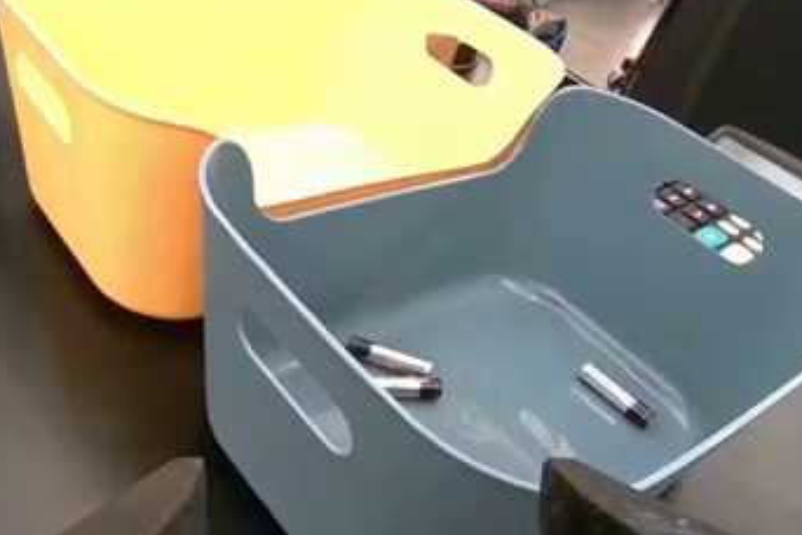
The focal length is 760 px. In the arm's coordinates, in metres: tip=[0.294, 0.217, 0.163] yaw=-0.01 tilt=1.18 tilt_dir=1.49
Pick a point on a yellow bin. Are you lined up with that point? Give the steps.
Yellow bin: at (177, 43)
Going straight down, the gripper lands: below the image
Error right in the image ~ -0.068 m
Error up in the image ~ 0.405 m
Image right, in the arm's axes = (cos(yaw), sin(yaw)) = (cos(-0.01), sin(-0.01)) = (1.000, -0.010)
Image up, in the arm's axes = (-sin(yaw), cos(yaw)) = (0.010, 1.000)
Move = error right * image right + error up * image up = -0.068 * (1.000, -0.010) + 0.405 * (0.010, 1.000) = (-0.064, 0.406) m
Goal = tip + move = (0.294, 0.217) + (-0.064, 0.406) = (0.230, 0.623) m
Distance to move = sqrt((-0.064)**2 + 0.406**2) = 0.411 m
Lined up (within 0.02 m)? 0.411 >= 0.02, so no
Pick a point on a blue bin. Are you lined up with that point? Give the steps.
Blue bin: at (519, 268)
Going straight down, the gripper lands: below the image
Error right in the image ~ 0.151 m
Error up in the image ~ 0.297 m
Image right, in the arm's axes = (cos(yaw), sin(yaw)) = (cos(-0.01), sin(-0.01)) = (1.000, -0.010)
Image up, in the arm's axes = (-sin(yaw), cos(yaw)) = (0.010, 1.000)
Move = error right * image right + error up * image up = 0.151 * (1.000, -0.010) + 0.297 * (0.010, 1.000) = (0.154, 0.295) m
Goal = tip + move = (0.294, 0.217) + (0.154, 0.295) = (0.448, 0.512) m
Distance to move = sqrt(0.154**2 + 0.295**2) = 0.333 m
Lined up (within 0.02 m)? 0.333 >= 0.02, so no
